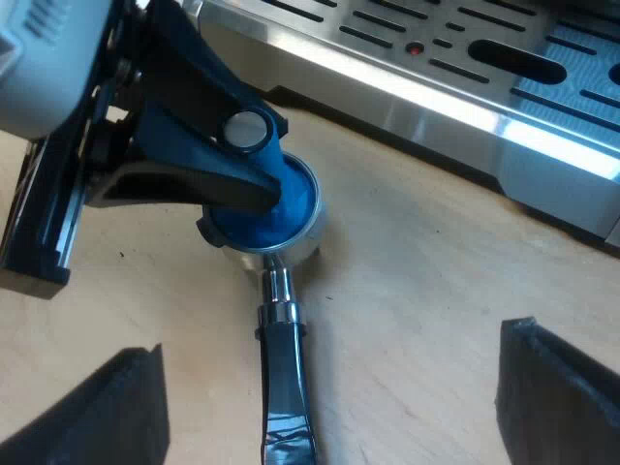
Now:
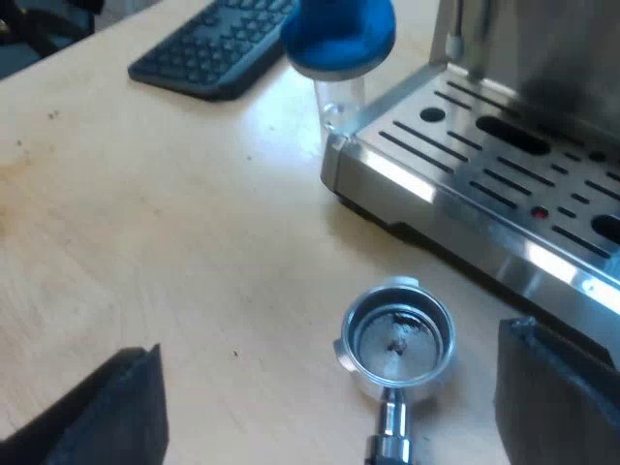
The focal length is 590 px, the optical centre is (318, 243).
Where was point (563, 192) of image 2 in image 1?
[437, 23]
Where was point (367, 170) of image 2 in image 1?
[232, 34]
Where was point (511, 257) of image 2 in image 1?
[394, 101]
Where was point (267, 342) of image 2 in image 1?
[155, 237]
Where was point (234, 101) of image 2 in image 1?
out of view
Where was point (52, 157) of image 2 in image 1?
out of view
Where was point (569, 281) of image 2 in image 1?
[451, 114]
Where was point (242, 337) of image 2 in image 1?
[127, 237]
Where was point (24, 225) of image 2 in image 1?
out of view
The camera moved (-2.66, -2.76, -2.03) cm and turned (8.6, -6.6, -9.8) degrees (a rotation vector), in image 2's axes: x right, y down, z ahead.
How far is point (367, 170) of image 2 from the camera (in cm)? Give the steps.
In image 1: (232, 34)
Lens distortion: small
With the camera's turn undone = (232, 34) rotated by (-8.6, 6.6, 9.8) degrees = (330, 125)
Shift in y = 125 - 170 = -45 px
Pixels from centre = 125 - 243 = -118 px
Depth = (focal length × move down - pixels from centre × move ahead) / shift = (590 × (-2.76) - (-118) × (-2.03)) / (-45) = (-1628.4 - 239.54) / (-45) = -1867.94 / (-45) = 41.5 cm
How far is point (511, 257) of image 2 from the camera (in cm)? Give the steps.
In image 1: (394, 101)
Lens distortion: small
With the camera's turn undone = (394, 101) rotated by (-8.6, 6.6, 9.8) degrees = (477, 210)
Shift in y = 210 - 257 = -47 px
Pixels from centre = 210 - 243 = -33 px
Depth = (focal length × move down - pixels from centre × move ahead) / shift = (590 × (-2.76) - (-33) × (-2.03)) / (-47) = (-1628.4 - 66.99) / (-47) = -1695.39 / (-47) = 36.1 cm
